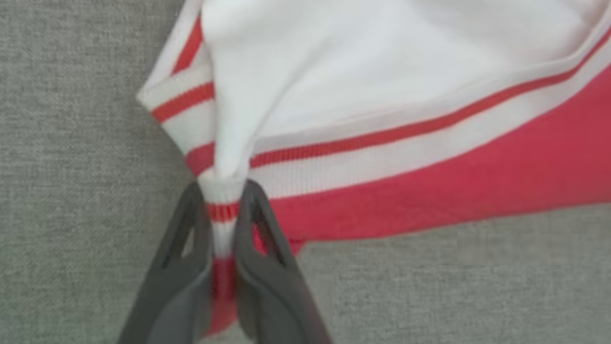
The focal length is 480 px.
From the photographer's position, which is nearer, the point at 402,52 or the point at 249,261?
the point at 249,261

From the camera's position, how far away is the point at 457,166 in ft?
0.523

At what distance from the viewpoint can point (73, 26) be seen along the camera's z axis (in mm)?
125

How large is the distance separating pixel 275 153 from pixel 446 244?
2.58 inches

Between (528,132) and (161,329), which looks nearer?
(161,329)

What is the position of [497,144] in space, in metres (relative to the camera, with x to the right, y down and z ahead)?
(0.060, -0.009, 0.166)

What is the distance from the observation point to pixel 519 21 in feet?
0.542

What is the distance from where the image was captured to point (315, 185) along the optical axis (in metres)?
0.141

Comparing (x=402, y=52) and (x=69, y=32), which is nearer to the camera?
(x=69, y=32)

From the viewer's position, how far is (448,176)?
6.24 inches

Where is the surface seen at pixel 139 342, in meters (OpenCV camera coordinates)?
(-0.023, 0.024, 0.063)

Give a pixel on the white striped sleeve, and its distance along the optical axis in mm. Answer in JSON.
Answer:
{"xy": [364, 24], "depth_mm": 146}

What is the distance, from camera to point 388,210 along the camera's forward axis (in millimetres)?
153

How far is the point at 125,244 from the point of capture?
12.6cm

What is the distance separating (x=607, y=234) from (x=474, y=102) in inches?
2.84

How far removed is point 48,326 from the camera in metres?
0.118

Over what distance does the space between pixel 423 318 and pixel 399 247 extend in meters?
0.024

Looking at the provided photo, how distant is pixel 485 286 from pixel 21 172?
14.7 centimetres
